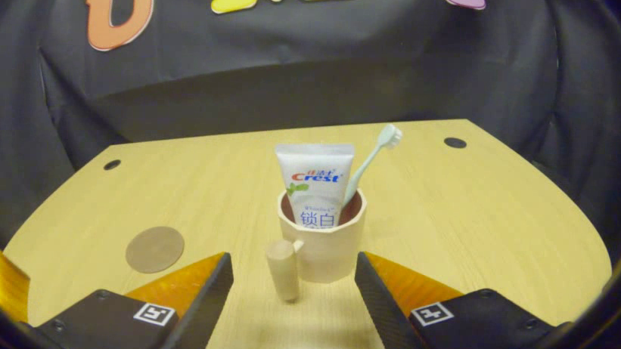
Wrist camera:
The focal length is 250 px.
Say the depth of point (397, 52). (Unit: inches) 18.6 in
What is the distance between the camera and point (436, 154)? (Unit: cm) 44.2 cm
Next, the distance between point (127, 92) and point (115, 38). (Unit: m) 0.204 m
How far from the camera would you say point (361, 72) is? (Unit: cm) 51.1 cm
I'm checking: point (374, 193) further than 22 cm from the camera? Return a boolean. True
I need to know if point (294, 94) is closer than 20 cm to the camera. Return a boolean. False
